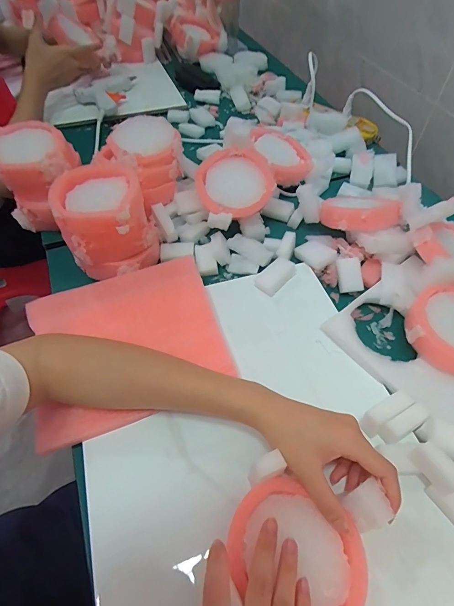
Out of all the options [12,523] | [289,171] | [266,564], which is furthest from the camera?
[289,171]

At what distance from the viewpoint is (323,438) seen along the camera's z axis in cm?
27.8

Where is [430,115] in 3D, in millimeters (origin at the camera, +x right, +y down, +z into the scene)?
(393, -361, 684)

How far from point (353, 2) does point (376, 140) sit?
1.402 ft

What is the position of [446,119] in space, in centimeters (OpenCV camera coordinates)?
(41.0, -34.2, 66.2)

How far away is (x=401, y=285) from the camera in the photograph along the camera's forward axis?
418 millimetres

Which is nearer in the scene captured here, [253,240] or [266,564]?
[266,564]

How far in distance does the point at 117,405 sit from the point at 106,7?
36.92 inches

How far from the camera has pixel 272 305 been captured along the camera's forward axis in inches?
16.80

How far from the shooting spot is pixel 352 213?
1.461ft

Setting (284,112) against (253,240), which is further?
(284,112)

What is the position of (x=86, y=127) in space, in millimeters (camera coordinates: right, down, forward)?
(-262, -326, 660)

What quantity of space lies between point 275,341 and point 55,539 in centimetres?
33.1

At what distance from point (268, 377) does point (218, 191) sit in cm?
26.3

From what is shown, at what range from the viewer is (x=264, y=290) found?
434 mm

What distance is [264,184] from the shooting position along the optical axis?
47.2 cm

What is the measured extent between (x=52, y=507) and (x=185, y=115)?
0.69 m

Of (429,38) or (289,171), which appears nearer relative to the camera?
(289,171)

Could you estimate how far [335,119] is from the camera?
64.3cm

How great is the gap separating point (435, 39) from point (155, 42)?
0.59 metres

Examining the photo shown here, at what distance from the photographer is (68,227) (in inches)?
14.93

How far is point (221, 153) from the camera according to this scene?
49.0 centimetres

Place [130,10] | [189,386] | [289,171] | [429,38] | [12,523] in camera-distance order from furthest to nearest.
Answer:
[130,10] > [429,38] > [289,171] > [12,523] > [189,386]
